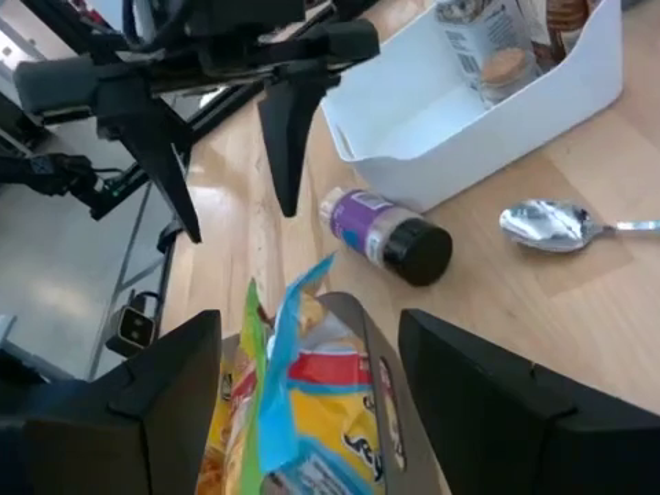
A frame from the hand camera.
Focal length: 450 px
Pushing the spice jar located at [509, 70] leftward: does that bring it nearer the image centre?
yes
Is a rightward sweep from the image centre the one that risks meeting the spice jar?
yes
